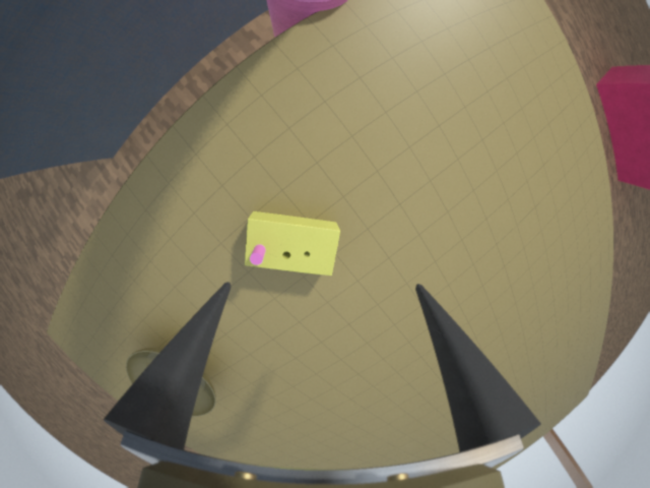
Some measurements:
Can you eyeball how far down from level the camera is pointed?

69°

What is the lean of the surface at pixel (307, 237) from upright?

90°

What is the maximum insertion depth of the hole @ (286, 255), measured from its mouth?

0.4 inches

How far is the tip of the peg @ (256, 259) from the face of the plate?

0.7 inches

